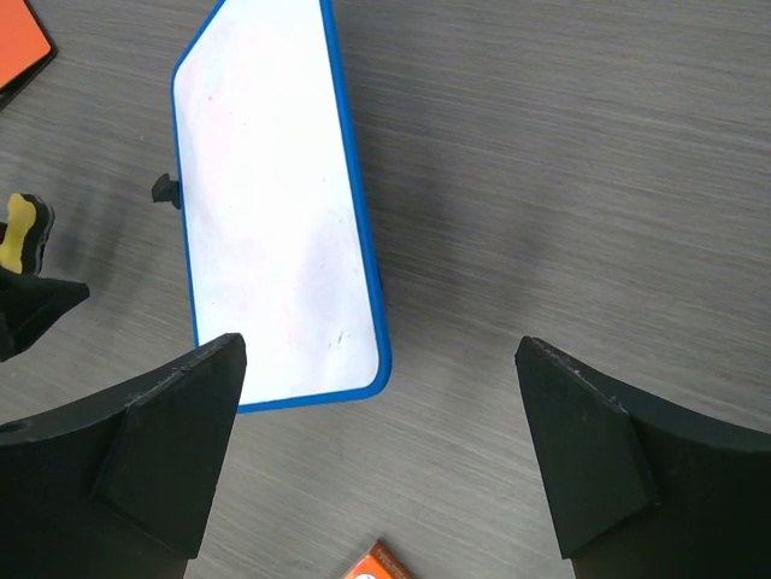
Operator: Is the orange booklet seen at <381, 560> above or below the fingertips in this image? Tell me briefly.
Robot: In the image, the orange booklet seen at <381, 560> is below the fingertips.
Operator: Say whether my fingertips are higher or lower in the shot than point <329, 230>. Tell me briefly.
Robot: The fingertips are lower in the shot.
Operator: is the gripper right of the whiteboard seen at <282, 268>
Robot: yep
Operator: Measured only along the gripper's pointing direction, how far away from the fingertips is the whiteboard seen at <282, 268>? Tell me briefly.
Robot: Around 112 mm to go.
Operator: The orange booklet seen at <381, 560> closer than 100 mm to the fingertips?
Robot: nope
